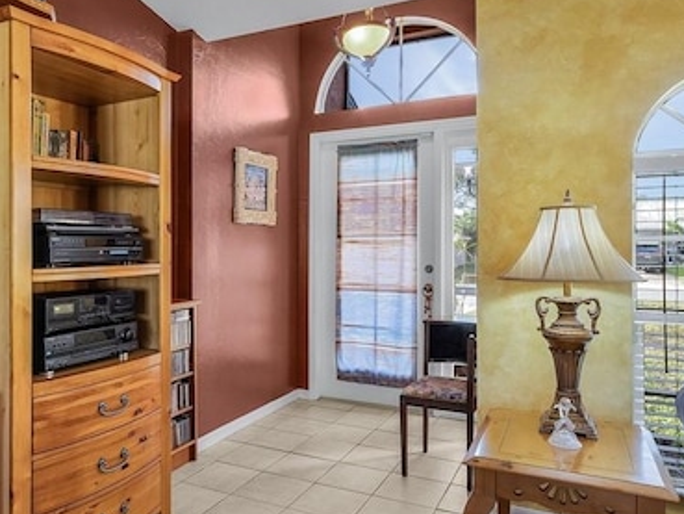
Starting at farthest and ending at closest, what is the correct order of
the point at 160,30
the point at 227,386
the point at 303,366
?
the point at 303,366, the point at 227,386, the point at 160,30

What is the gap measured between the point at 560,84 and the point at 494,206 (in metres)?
0.56

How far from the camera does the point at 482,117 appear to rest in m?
2.41

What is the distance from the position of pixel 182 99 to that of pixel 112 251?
1316 millimetres

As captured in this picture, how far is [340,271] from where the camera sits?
168 inches

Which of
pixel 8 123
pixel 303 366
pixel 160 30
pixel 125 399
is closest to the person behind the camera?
pixel 8 123

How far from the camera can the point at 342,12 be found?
109 inches

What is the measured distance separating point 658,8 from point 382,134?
2.02 metres

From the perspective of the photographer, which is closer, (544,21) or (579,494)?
(579,494)

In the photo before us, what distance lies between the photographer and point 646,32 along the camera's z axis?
86.2 inches

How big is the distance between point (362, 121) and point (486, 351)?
214 cm

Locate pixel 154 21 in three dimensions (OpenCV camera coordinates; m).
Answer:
(-1.04, -1.31, 2.89)

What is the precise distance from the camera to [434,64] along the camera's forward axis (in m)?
3.89

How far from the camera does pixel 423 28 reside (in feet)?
12.8

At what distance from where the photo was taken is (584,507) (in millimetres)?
1737

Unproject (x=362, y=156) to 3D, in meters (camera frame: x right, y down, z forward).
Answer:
(0.14, -0.76, 4.12)

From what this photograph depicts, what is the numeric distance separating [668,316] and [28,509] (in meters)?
2.45

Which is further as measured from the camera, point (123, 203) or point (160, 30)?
point (160, 30)

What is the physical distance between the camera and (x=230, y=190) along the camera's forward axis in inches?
135

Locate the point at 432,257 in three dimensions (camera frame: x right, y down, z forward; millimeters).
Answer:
(624, -11, 3943)

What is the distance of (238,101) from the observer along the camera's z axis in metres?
3.47

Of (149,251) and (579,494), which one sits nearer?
(579,494)

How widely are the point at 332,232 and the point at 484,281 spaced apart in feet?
6.37
